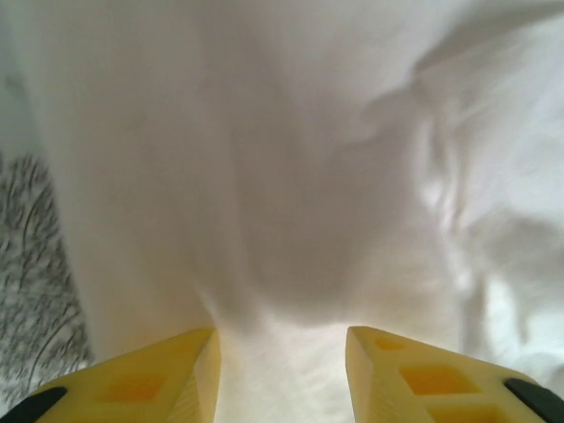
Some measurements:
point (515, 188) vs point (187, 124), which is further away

point (515, 188)

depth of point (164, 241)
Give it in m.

0.093

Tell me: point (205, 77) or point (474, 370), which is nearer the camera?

point (474, 370)

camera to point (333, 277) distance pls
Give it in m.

0.109

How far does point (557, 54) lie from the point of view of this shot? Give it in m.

0.118

